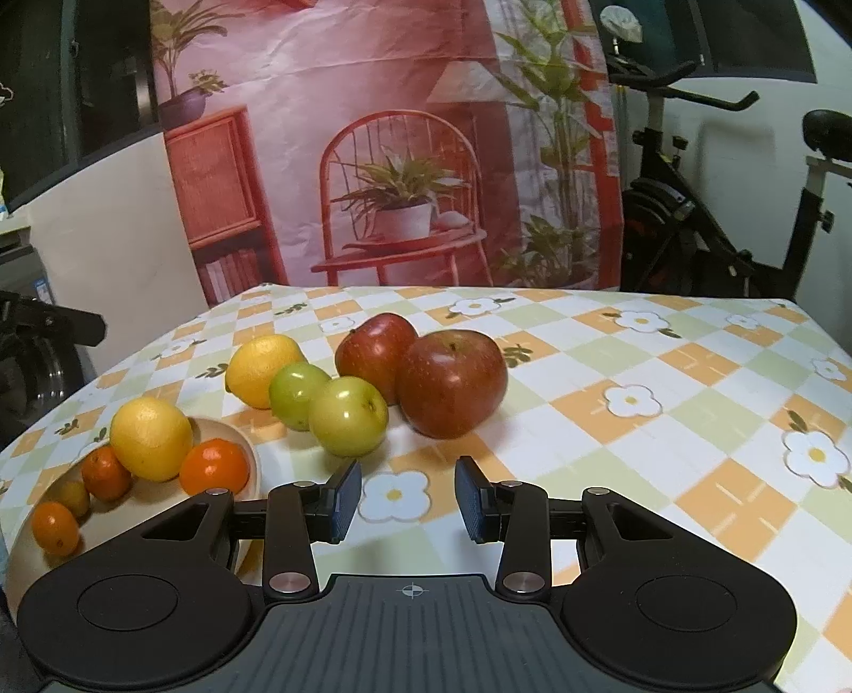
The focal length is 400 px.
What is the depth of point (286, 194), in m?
0.820
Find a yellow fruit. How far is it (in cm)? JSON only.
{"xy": [149, 432], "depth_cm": 20.5}
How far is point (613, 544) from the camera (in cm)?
6.3
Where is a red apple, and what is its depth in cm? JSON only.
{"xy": [453, 376], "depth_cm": 20.7}
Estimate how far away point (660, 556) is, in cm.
5.7
